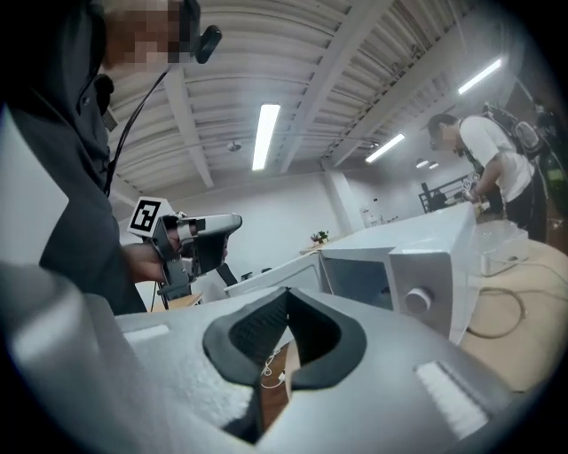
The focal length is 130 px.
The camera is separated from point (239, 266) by 100 inches.
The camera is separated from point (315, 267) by 19 inches.
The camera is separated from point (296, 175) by 127 inches.
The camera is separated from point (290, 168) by 126 inches.
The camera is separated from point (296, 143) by 85 inches.
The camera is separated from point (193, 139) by 54 inches.
